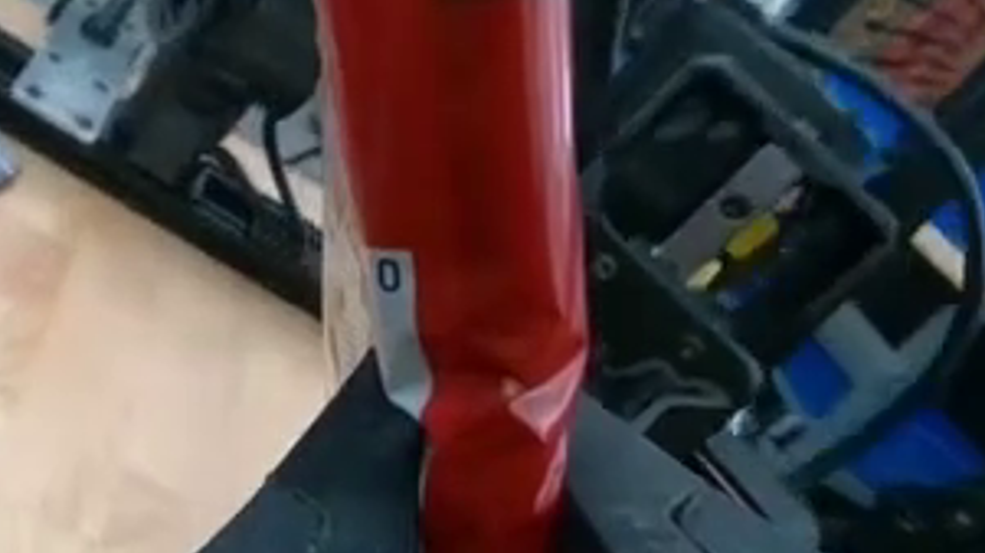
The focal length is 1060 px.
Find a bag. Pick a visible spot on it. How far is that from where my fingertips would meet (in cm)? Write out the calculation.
Where the fingertips would meet: at (447, 408), depth ~ 11.0 cm
Bag: at (446, 50), depth ~ 7.2 cm
Ahead = object depth - fingertip depth = 7.2 - 11.0 = -3.8 cm
Right of the fingertips ~ -0.4 cm
Down from the fingertips ~ -3.1 cm
Straight-line distance = sqrt(ahead**2 + right**2 + down**2) = sqrt((-3.8)**2 + (-0.4)**2 + (-3.1)**2) = 4.9 cm
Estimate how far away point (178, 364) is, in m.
0.505
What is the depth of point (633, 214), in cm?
23.6
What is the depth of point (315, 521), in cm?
6.9
